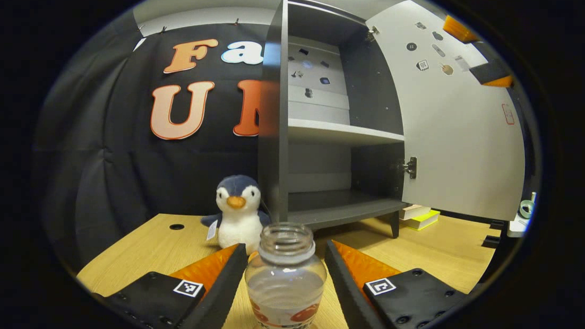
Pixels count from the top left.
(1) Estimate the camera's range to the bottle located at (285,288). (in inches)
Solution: Looks like 3.4 in.
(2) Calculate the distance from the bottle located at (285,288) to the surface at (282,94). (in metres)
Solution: About 0.297 m.
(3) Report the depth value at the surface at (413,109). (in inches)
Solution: It's about 13.5 in away.
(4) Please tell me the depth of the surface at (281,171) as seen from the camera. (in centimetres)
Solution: Its depth is about 28.1 cm.
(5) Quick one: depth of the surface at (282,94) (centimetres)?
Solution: I'd say 27.0 cm.
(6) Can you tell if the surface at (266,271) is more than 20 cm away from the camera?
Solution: no
